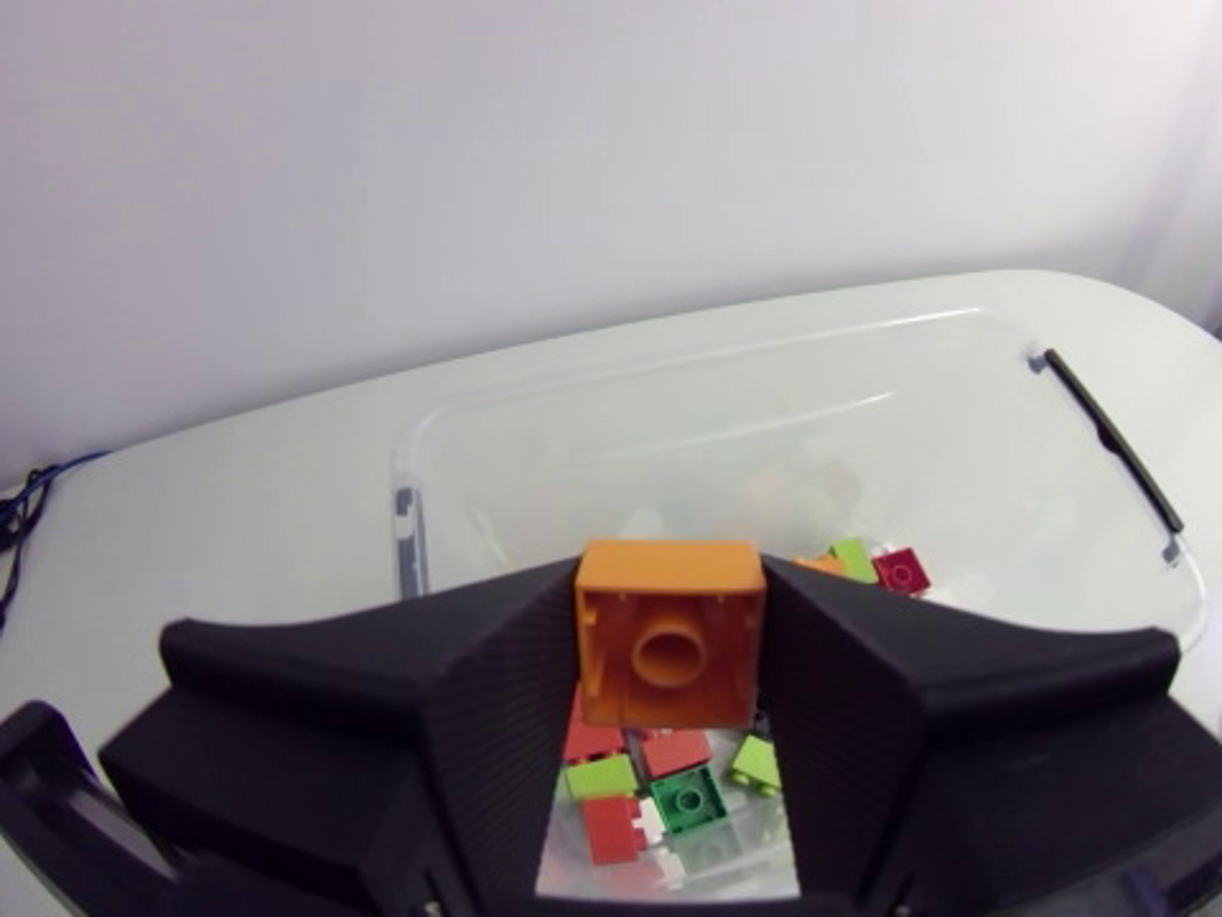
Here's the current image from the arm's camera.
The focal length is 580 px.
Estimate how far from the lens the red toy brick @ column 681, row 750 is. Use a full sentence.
The picture puts the red toy brick @ column 681, row 750 at a depth of 24.5cm.
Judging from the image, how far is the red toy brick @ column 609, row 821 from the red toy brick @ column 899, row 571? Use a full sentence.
The distance of the red toy brick @ column 609, row 821 from the red toy brick @ column 899, row 571 is about 21.7cm.
